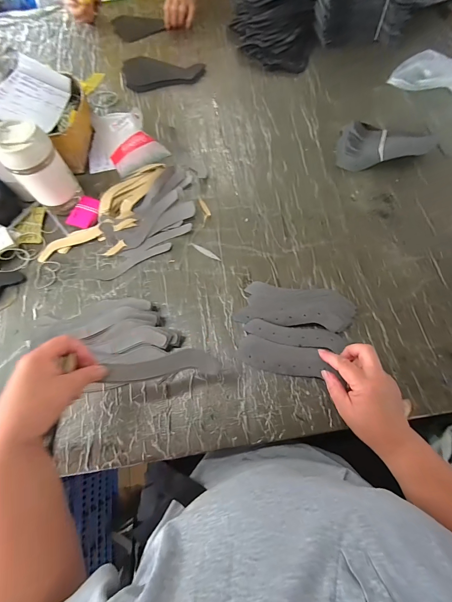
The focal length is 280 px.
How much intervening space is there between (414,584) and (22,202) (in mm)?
785

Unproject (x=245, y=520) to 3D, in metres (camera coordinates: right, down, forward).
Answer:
(0.016, 0.185, 0.236)

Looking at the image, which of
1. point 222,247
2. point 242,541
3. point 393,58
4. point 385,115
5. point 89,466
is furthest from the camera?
point 393,58

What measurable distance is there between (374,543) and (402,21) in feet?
3.309

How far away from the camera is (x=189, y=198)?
22.07 inches

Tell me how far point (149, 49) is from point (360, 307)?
862 mm

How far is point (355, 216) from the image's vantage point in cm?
53.2

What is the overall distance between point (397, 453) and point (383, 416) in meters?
0.042

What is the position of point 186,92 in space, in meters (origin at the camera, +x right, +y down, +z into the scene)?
(-0.097, -0.515, 0.684)

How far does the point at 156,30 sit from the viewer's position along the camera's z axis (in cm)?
78.1

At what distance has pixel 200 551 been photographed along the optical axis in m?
0.220

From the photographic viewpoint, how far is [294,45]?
0.695 m

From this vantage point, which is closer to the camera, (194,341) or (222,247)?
(194,341)

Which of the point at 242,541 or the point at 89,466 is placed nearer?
the point at 242,541

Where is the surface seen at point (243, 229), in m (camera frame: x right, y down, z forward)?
(0.033, -0.137, 0.533)

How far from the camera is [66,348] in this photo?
0.327 metres

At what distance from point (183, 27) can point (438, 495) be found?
1.137m

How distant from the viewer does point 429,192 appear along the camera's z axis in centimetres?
53.7

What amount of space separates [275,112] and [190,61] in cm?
28.1

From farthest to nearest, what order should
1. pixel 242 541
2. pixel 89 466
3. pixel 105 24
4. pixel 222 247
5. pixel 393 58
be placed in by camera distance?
pixel 105 24 > pixel 393 58 > pixel 222 247 > pixel 89 466 > pixel 242 541

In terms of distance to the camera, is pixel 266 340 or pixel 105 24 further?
pixel 105 24

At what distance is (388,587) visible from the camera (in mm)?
194

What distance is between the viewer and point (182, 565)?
0.213 meters
